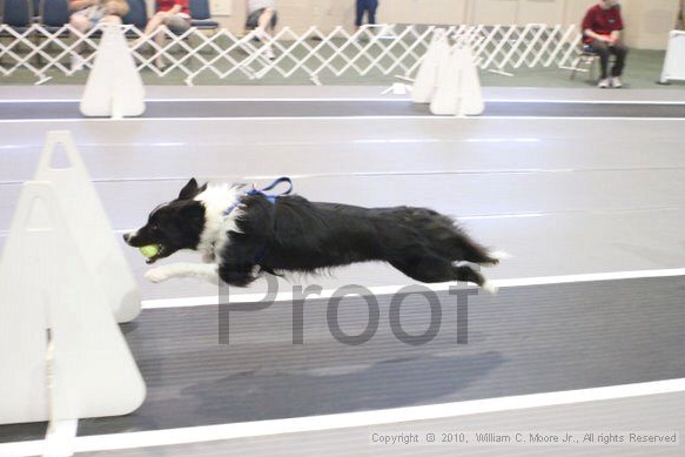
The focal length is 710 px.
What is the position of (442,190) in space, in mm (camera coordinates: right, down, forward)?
(780, -294, 5521)

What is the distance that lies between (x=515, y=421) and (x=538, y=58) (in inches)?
435

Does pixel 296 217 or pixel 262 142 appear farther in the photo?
pixel 262 142

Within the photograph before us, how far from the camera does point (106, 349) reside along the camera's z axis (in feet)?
8.23

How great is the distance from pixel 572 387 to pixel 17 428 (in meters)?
2.16

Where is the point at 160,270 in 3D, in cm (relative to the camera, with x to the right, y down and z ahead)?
(-73, 17, 283)

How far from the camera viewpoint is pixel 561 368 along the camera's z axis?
10.2 ft

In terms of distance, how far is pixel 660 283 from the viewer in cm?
404

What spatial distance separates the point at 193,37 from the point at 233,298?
9737 mm

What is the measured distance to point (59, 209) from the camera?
2348 millimetres

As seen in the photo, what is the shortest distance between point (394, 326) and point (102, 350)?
57.1 inches

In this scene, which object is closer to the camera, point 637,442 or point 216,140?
point 637,442

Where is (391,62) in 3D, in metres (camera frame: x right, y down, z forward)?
(0.88, -2.95, 12.59)

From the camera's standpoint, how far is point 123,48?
7539 millimetres

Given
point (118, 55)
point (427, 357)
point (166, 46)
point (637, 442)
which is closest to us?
point (637, 442)

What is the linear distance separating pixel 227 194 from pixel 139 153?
360 cm

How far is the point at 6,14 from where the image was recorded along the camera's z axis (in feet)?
31.7

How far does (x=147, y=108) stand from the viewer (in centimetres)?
804

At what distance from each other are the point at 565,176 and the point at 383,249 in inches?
144

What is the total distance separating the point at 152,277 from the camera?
2.81 meters

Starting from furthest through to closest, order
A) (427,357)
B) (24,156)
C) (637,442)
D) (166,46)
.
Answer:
(166,46), (24,156), (427,357), (637,442)

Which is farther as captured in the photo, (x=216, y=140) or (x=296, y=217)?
(x=216, y=140)

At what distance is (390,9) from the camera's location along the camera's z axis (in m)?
15.2
